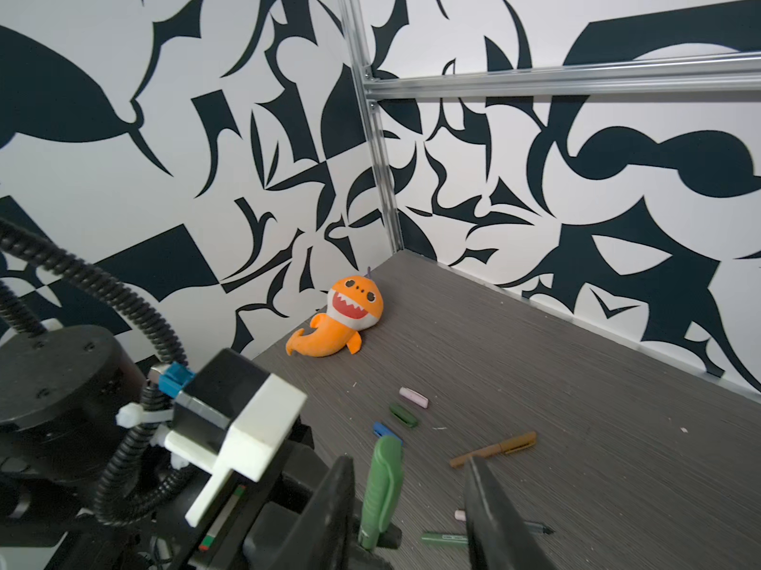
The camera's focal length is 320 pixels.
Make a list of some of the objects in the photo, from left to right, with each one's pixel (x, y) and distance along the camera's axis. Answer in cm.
1. blue pen cap: [177, 376], 14.5 cm
2. orange shark plush toy: [355, 303], 67.4 cm
3. green marker: [384, 485], 13.3 cm
4. green pen cap: [399, 411], 55.4 cm
5. green marker: [431, 538], 41.5 cm
6. brown marker: [528, 440], 48.1 cm

